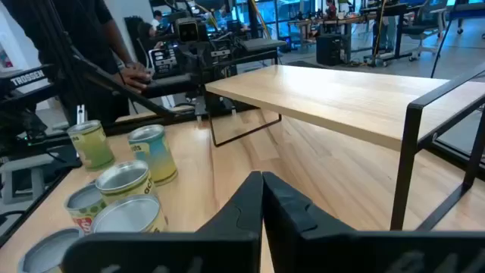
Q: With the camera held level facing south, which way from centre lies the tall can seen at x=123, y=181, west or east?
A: east
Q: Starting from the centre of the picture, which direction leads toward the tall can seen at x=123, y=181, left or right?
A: left
